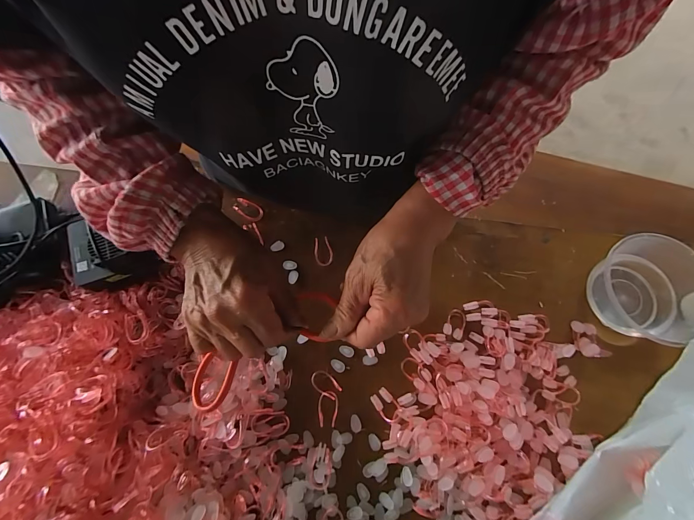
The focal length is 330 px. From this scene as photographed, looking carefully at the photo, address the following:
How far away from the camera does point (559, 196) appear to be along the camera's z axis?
72.3 centimetres

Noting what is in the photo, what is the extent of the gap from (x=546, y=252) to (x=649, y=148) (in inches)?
47.93

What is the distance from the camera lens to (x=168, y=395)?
0.359 m

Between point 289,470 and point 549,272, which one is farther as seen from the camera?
point 549,272

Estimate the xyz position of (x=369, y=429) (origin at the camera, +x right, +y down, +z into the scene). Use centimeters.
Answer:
(2.5, 18.3, 35.8)

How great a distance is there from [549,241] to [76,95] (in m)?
0.500

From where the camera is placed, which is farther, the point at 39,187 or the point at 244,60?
the point at 39,187

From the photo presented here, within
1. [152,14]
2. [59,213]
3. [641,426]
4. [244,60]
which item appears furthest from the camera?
[59,213]

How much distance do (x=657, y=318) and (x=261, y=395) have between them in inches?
17.65

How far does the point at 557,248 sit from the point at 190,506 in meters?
0.495

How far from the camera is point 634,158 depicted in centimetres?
120.5

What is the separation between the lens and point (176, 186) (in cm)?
25.6

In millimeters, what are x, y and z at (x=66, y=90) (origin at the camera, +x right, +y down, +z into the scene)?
(-198, -120, 234)

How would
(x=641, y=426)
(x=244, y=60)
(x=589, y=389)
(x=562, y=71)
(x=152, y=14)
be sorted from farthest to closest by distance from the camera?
(x=589, y=389), (x=641, y=426), (x=562, y=71), (x=244, y=60), (x=152, y=14)

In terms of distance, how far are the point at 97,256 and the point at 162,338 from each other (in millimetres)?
110

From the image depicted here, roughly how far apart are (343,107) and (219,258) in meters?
0.148

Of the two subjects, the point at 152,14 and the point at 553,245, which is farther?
the point at 553,245

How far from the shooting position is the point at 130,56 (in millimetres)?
160

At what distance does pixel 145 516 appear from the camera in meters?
0.299

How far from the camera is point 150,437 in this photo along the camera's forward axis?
32.2cm

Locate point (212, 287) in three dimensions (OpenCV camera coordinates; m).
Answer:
(-0.103, 0.021, 0.254)

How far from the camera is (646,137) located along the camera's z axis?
1215 millimetres

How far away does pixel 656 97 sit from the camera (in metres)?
1.254
